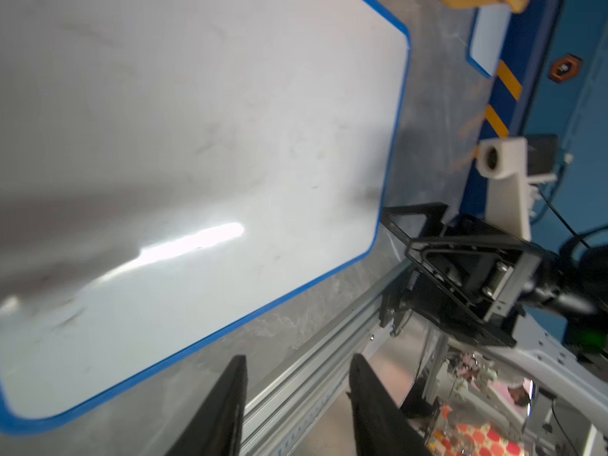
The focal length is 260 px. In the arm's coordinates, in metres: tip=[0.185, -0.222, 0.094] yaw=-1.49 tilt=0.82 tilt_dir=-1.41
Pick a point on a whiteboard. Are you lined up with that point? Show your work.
Whiteboard: at (167, 140)
Going straight down, the gripper lands at: (197, 278)
Error right in the image ~ -0.003 m
Error up in the image ~ 0.070 m
Image right, in the arm's axes = (cos(yaw), sin(yaw)) = (cos(-1.49), sin(-1.49)) = (0.081, -0.997)
Image up, in the arm's axes = (-sin(yaw), cos(yaw)) = (0.997, 0.081)
Move = error right * image right + error up * image up = -0.003 * (0.081, -0.997) + 0.070 * (0.997, 0.081) = (0.070, 0.009) m
Goal = tip + move = (0.185, -0.222) + (0.070, 0.009) = (0.255, -0.213) m
Distance to move = sqrt(0.070**2 + 0.009**2) = 0.071 m
Lined up (within 0.02 m)? 0.071 >= 0.02, so no
